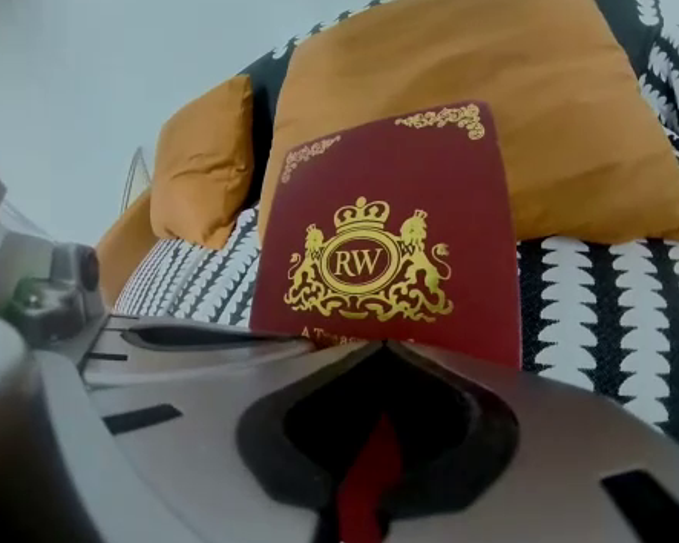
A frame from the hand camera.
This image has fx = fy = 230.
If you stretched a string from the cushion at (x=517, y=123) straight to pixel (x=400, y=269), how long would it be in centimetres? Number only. 14.0
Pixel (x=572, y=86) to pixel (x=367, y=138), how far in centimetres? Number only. 17.2
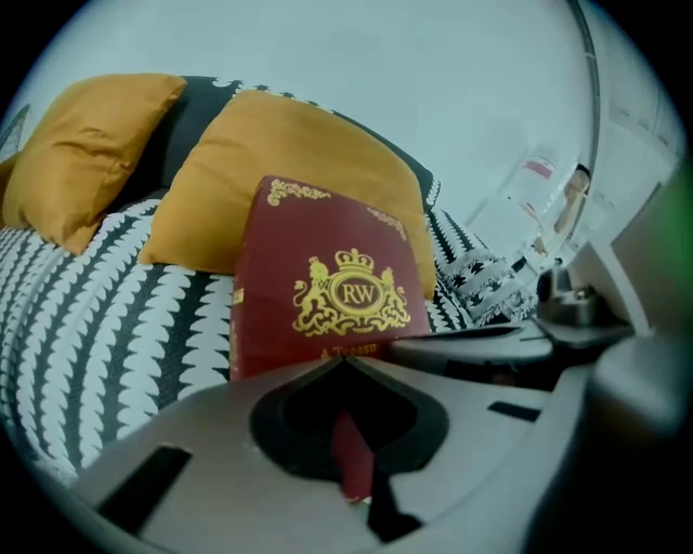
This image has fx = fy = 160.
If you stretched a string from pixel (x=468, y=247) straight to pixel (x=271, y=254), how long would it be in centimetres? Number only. 50.8
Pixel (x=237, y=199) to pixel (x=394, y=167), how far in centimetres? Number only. 29.3
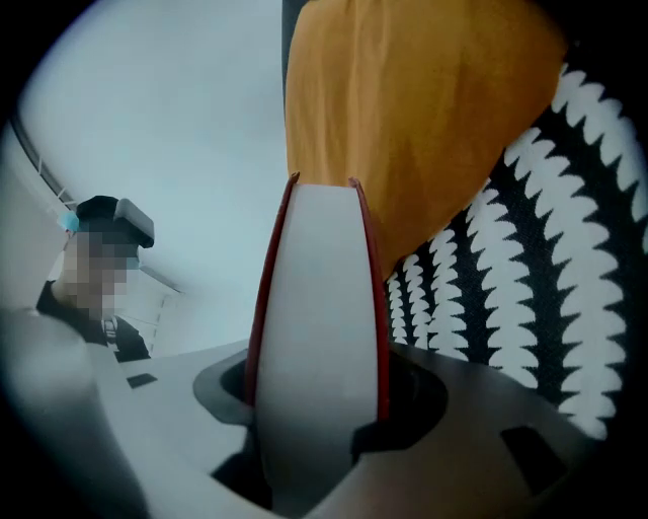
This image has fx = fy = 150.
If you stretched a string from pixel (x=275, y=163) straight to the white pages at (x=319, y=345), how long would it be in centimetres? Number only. 55.2
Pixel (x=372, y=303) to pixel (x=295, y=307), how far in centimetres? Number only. 4.1
